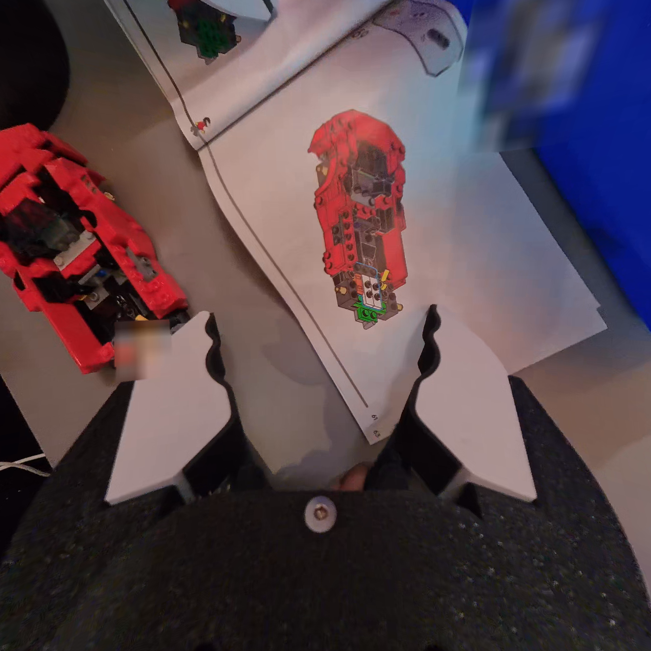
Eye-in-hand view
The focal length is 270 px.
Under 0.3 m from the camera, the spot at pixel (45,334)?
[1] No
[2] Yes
[2]
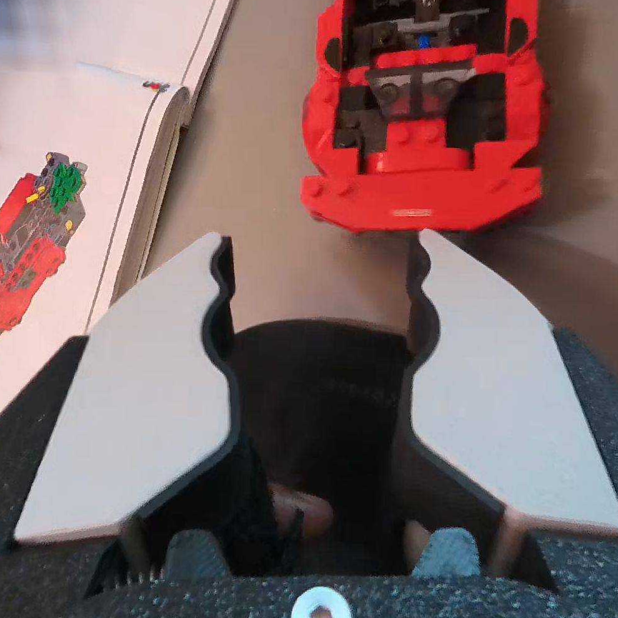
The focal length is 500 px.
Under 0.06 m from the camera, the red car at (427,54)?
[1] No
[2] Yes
[1]
